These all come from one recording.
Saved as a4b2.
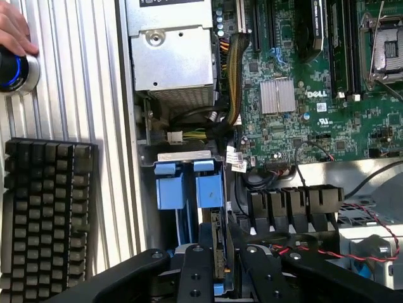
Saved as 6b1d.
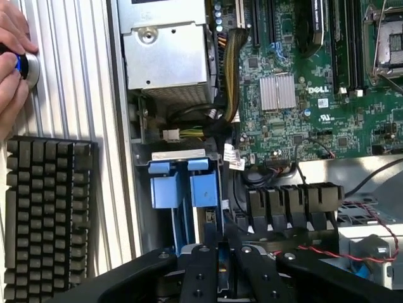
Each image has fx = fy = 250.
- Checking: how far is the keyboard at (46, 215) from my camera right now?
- 35.4cm
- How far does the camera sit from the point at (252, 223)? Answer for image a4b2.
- 27.4cm
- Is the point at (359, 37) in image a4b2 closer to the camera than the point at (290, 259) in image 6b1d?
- No
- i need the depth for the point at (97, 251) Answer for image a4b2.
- 38.0cm
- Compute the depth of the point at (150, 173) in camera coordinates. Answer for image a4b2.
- 21.1cm
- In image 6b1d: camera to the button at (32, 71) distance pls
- 36.0cm
